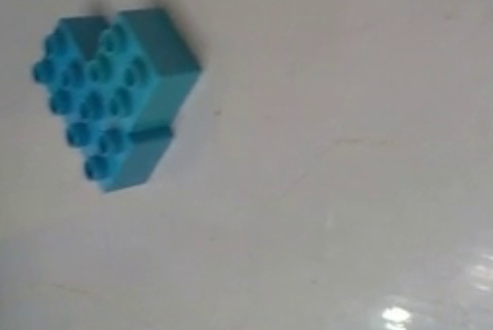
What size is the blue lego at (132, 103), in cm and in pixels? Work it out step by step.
Actual size ≈ 6.3 cm
Endpoints: (88, 19), (161, 157)
Apparent size = √((161 − 88)² + (157 − 19)²) = 156 px
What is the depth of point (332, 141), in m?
0.238
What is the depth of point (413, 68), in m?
0.214
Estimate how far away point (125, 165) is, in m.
0.286
